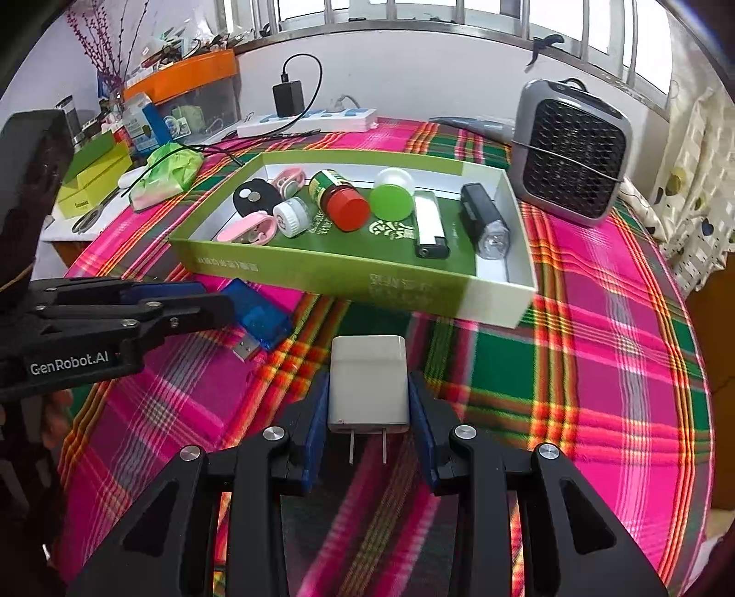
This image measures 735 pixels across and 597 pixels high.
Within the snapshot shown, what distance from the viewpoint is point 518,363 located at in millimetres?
136

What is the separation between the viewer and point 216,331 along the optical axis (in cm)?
15.7

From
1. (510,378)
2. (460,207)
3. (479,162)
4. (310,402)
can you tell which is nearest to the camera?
(310,402)

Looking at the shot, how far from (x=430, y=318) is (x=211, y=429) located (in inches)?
5.31

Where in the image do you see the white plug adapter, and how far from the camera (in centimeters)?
[369, 379], 11.0 centimeters

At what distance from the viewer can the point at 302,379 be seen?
13.8 cm

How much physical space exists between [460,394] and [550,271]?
123 millimetres

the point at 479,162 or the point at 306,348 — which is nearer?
the point at 306,348

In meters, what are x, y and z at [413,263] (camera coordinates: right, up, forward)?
(0.032, 0.028, 0.184)

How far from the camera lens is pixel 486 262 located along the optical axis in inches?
7.18

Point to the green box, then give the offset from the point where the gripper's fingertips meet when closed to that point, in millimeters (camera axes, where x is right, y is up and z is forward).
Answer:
(322, 271), offset (-25, 56, 24)

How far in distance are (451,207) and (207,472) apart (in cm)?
24.1

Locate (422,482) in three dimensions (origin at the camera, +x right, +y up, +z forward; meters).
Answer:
(0.025, -0.076, 0.104)

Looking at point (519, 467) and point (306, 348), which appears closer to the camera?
point (519, 467)

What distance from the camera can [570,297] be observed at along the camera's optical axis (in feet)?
0.531

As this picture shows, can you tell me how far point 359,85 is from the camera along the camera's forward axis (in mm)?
483

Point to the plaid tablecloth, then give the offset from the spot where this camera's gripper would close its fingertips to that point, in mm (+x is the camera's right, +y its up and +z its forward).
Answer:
[597, 368], offset (141, -1, -2)

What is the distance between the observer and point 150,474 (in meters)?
0.099

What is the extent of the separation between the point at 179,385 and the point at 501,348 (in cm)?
18.5

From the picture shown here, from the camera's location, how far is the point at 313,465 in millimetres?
73
